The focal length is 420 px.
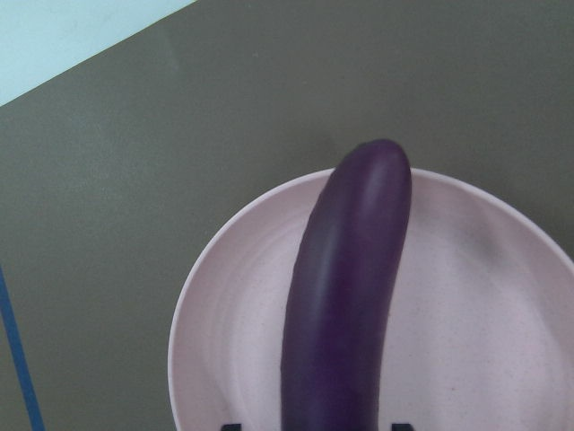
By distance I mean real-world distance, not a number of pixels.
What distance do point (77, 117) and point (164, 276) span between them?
114 mm

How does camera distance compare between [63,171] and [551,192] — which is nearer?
[551,192]

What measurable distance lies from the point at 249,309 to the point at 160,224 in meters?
0.07

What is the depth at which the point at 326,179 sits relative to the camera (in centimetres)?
18.9

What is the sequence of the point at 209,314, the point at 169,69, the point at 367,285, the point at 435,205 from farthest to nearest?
the point at 169,69, the point at 209,314, the point at 435,205, the point at 367,285

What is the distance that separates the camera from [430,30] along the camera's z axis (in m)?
0.21

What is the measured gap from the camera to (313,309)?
0.15 meters

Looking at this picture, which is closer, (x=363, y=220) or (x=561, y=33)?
(x=363, y=220)

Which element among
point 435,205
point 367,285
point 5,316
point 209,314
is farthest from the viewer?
point 5,316

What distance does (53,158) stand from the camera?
26.0 centimetres

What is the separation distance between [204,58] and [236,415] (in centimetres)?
19.3

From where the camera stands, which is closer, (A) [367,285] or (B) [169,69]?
(A) [367,285]

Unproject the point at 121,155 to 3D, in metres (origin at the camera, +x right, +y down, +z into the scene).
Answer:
(-0.098, -0.036, 0.247)

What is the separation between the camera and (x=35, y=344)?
261 mm

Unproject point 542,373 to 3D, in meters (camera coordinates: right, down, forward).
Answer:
(0.111, 0.068, 0.181)

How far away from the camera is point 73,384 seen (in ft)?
0.83

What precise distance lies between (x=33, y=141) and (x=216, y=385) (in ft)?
0.63

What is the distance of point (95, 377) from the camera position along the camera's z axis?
24.9 centimetres

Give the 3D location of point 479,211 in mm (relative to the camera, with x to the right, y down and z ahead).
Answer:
(82, -2, 178)

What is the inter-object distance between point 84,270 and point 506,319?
23.0 cm

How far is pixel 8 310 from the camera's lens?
26.5 cm

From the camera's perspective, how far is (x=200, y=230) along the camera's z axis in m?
0.23

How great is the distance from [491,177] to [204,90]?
0.16 m
